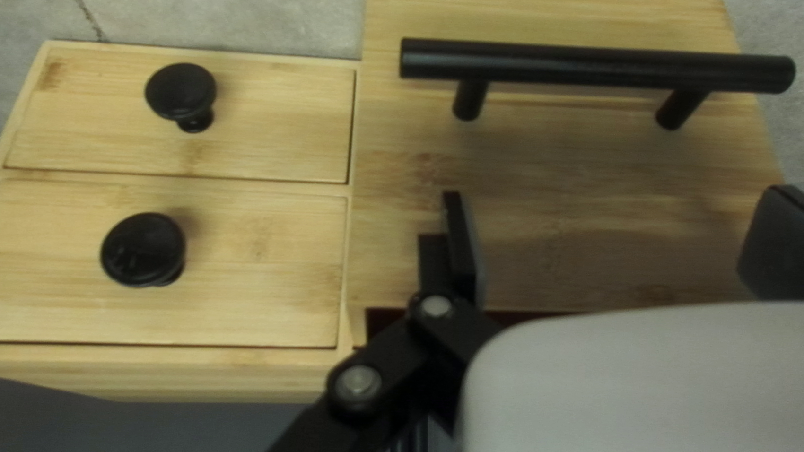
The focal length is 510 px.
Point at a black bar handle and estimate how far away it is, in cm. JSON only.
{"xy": [587, 65], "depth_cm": 15.3}
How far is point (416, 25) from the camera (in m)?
0.195
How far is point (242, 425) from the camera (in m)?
0.479
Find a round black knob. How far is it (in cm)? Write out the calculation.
Position in the image: (180, 91)
Endpoints: (153, 74), (213, 111)
Size in pixels = √((213 - 153)² + (111 - 74)²) = 70 px
Real size ≈ 3.0 cm
Depth = focal length × real size / size in pixels = 510 × 3.0 / 70 = 21.9 cm
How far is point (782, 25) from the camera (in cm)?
26.1
